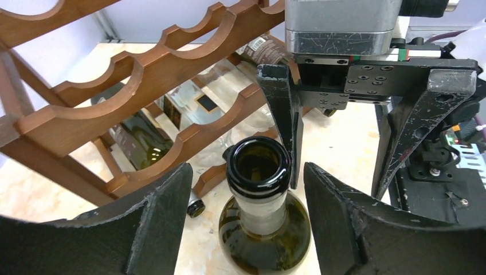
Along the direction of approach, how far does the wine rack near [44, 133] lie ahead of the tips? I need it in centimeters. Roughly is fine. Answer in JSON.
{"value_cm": 3}
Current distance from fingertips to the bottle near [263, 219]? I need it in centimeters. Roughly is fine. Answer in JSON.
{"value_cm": 3}
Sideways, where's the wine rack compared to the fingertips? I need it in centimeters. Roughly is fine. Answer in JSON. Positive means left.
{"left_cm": 14}
